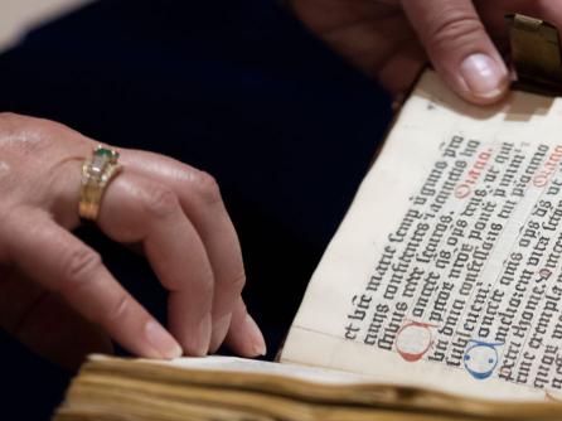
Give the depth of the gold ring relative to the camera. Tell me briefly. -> Roughly 61.1 cm from the viewpoint.
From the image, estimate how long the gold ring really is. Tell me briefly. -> About 2.1 cm, I think.
